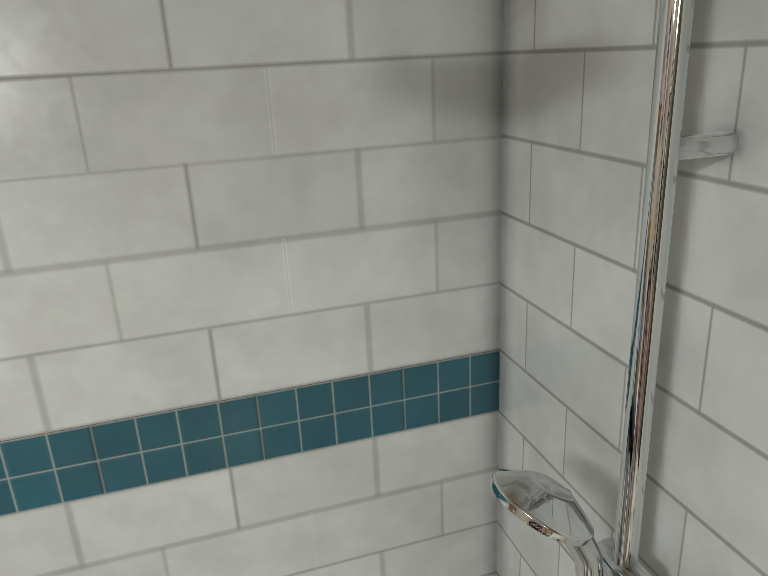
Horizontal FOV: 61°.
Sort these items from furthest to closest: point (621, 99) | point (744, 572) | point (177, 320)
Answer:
point (177, 320)
point (621, 99)
point (744, 572)

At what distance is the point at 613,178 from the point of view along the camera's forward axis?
2.088ft

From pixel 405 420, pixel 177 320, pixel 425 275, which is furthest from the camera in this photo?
pixel 405 420

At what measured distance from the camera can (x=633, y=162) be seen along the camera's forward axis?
23.81 inches

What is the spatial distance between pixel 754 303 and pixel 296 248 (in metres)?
0.50

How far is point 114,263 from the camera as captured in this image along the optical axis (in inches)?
29.42

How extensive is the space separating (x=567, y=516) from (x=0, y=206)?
0.64 metres

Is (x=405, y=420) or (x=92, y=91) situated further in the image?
(x=405, y=420)

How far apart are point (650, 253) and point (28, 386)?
0.68 metres

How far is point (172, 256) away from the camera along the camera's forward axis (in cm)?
76.4

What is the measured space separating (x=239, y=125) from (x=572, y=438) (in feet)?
1.74

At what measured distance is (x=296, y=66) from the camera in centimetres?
74.1

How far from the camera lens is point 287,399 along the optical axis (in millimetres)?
864

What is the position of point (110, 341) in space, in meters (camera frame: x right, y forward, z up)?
(-0.321, 0.773, -0.063)

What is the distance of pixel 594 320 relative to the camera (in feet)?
2.30

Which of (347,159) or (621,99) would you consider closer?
(621,99)

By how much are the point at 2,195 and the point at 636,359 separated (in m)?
0.65

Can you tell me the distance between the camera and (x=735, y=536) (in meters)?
0.55

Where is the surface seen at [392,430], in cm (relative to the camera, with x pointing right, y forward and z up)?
(1.2, 92.8, -20.1)

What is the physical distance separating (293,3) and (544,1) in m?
0.27

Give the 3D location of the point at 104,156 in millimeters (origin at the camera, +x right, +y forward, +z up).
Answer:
(-302, 710, 142)

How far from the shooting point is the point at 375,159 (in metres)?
0.80

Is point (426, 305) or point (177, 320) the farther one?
point (426, 305)
